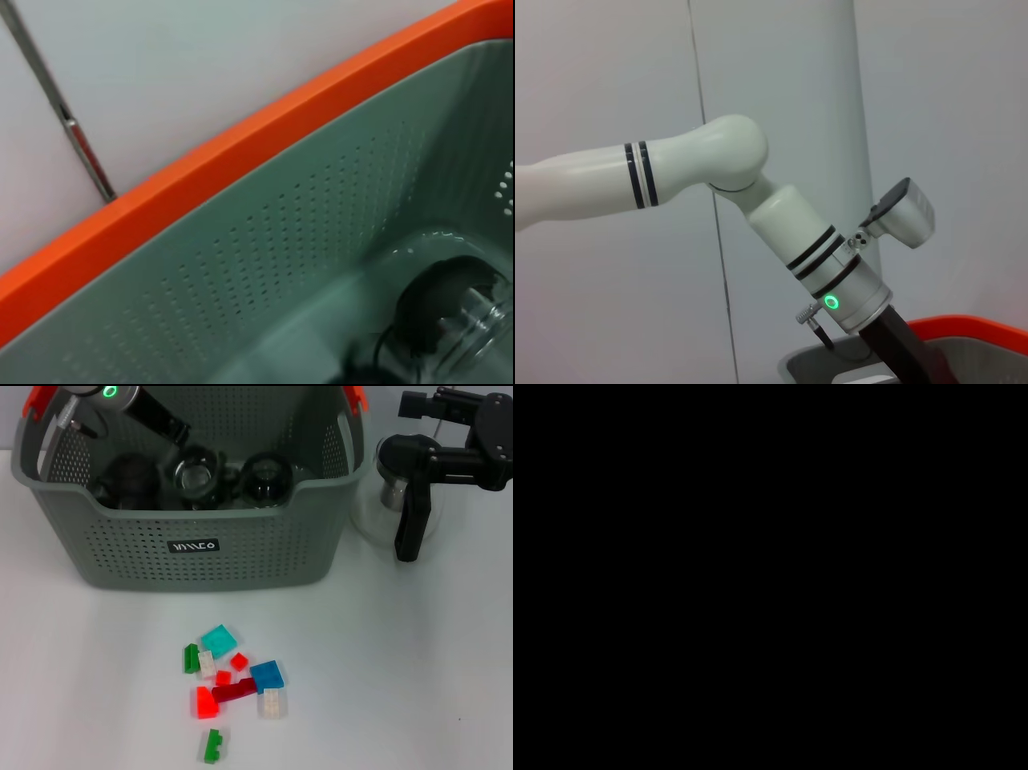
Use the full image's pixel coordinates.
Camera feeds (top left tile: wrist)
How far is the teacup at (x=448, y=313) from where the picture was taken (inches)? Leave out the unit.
10.4
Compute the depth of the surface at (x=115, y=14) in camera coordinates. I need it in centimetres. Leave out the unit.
16.2
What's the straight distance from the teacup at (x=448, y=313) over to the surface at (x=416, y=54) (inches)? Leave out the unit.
5.4
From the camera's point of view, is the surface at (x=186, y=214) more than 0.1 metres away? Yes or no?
Yes.
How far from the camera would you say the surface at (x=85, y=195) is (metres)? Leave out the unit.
0.207
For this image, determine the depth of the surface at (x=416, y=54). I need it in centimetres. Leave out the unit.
22.9
